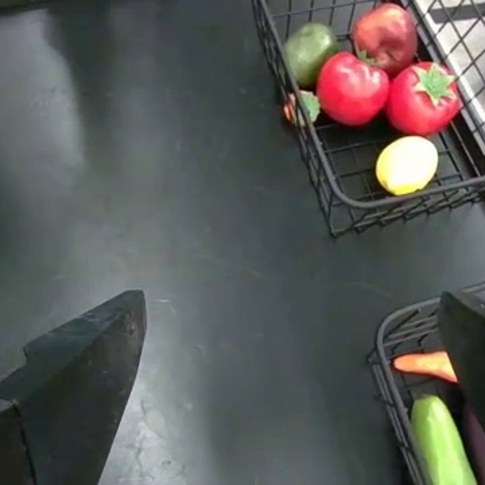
> With the least rotation, the arm should get the carrot seen at (425, 364) off the edge of the image. Should the camera yaw left or right?
1. left
2. right
1
> Project the centers of the avocado seen at (307, 50) and the cucumber seen at (441, 438) onto the image's horizontal axis. Which end of the resulting interval, right or left, comes from the avocado seen at (307, 50)?
1. left
2. right
1
> Would pushing the avocado seen at (307, 50) away from the lemon seen at (406, 165) send it rightward in this image?
1. no
2. yes
1
